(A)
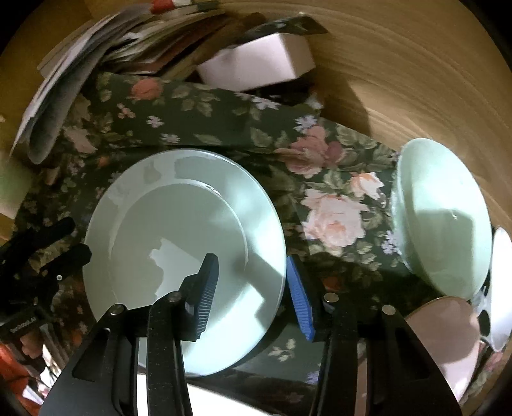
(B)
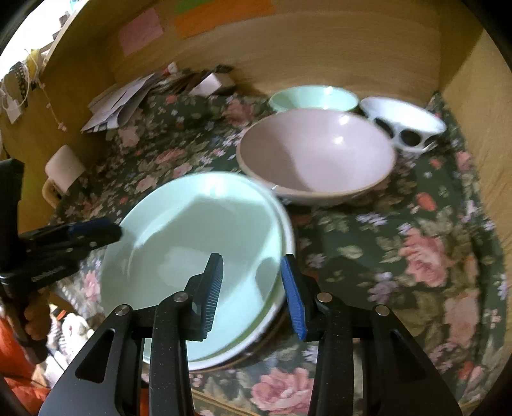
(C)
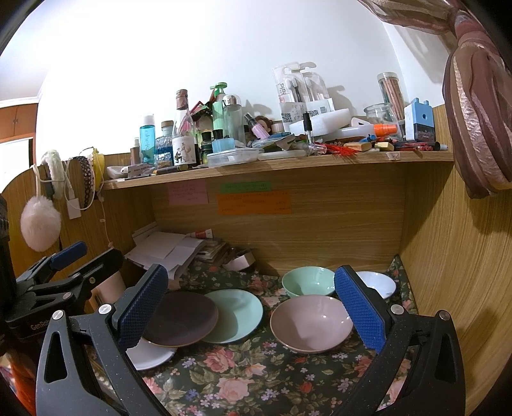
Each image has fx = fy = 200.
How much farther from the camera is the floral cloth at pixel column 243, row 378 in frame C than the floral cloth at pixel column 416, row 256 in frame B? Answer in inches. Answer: 4.9 inches.
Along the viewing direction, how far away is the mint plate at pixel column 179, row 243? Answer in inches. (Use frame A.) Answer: Roughly 5.8 inches.
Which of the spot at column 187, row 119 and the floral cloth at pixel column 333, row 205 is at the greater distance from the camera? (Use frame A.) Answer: The floral cloth at pixel column 333, row 205.
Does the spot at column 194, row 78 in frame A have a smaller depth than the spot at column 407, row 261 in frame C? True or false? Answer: True.
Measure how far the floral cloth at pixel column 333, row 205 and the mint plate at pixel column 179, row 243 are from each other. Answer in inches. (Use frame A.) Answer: Roughly 4.9 inches.
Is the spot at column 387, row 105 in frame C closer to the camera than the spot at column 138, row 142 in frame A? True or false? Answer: False.
